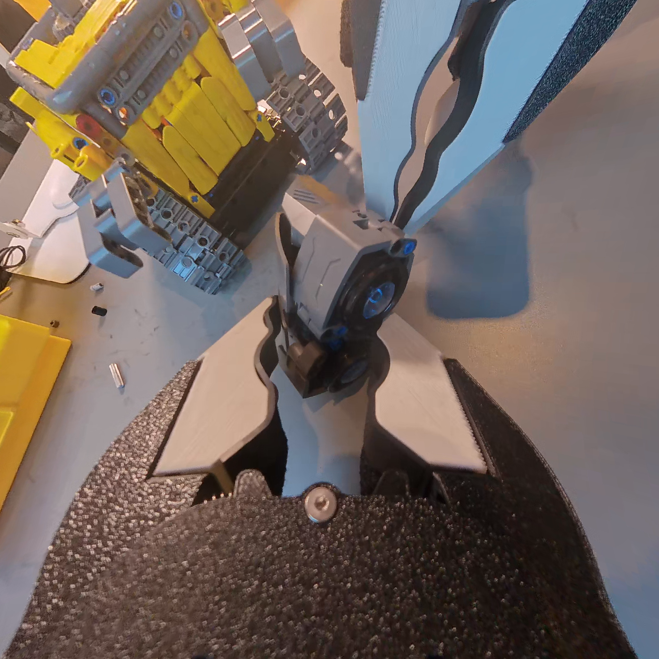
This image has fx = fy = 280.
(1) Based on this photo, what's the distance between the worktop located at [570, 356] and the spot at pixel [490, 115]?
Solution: 10.9 centimetres
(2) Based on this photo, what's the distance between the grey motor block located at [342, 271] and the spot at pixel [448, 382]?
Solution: 4.8 centimetres
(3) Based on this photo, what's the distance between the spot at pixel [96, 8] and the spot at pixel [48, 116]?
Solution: 5.2 centimetres
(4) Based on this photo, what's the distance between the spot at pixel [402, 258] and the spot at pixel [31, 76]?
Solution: 19.5 centimetres
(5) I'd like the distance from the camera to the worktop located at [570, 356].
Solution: 12.8 centimetres
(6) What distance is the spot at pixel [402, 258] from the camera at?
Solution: 10.5 centimetres
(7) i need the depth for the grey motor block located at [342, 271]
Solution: 9.0 centimetres
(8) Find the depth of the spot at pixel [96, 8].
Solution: 12.2 centimetres
